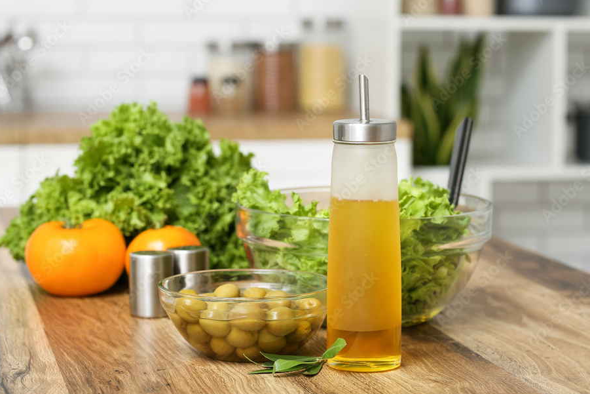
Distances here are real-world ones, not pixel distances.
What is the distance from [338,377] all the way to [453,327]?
0.23 meters

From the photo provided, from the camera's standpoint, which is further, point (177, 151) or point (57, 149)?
point (57, 149)

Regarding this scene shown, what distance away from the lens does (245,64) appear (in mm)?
2772

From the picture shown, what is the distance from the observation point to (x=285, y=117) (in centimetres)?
259

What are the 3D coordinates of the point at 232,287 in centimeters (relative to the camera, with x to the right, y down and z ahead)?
(-7, 10, 75)

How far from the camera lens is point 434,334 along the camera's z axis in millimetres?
811

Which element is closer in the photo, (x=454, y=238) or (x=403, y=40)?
(x=454, y=238)

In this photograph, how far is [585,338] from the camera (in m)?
0.79

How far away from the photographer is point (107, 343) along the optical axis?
0.78 metres

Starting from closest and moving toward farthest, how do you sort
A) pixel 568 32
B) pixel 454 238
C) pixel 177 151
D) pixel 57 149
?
pixel 454 238, pixel 177 151, pixel 57 149, pixel 568 32

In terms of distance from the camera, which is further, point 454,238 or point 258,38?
point 258,38

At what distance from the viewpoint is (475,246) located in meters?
0.83

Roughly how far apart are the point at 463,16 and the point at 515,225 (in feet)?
3.40

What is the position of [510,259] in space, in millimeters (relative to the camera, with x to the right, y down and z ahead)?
(372, 109, 1165)

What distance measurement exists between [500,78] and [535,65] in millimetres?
297

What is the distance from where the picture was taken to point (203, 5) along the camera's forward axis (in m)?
2.88

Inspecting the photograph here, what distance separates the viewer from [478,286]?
1.03m

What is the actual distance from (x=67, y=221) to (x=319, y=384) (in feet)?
1.64

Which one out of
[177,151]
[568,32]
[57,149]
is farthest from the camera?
[568,32]

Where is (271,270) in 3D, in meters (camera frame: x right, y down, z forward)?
(-0.03, 0.09, 0.80)

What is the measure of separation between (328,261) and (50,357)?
12.7 inches

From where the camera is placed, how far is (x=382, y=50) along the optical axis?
2523 millimetres

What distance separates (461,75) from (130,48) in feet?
4.53
